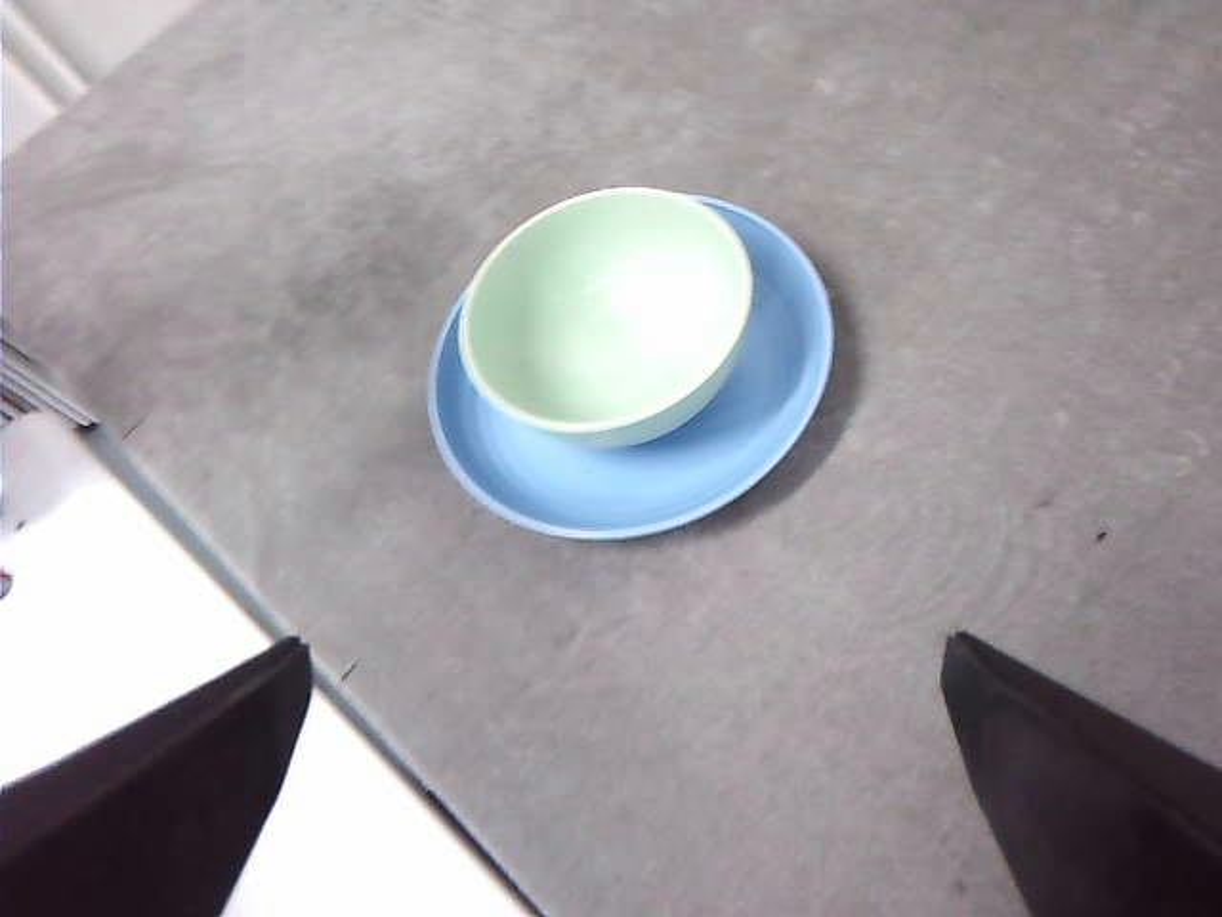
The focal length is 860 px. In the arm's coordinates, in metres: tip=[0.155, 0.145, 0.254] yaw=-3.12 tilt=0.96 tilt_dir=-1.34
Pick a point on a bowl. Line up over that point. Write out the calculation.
Bowl: pixel (608, 316)
Where the gripper would land: (802, 865)
Gap right in the image ≈ -0.071 m
Gap up in the image ≈ 0.255 m
Image right, in the arm's axes = (cos(yaw), sin(yaw)) = (cos(-3.12), sin(-3.12)) = (-1.000, -0.022)
Image up, in the arm's axes = (-sin(yaw), cos(yaw)) = (0.022, -1.000)
Move = gap right * image right + gap up * image up = -0.071 * (-1.000, -0.022) + 0.255 * (0.022, -1.000) = (0.077, -0.253) m
Target = tip + move = (0.155, 0.145) + (0.077, -0.253) = (0.232, -0.108) m
Length of the move = sqrt(0.077^2 + (-0.253)^2) = 0.264 m
Lined up before moving (within 0.02 m)? 0.264 >= 0.02, so no
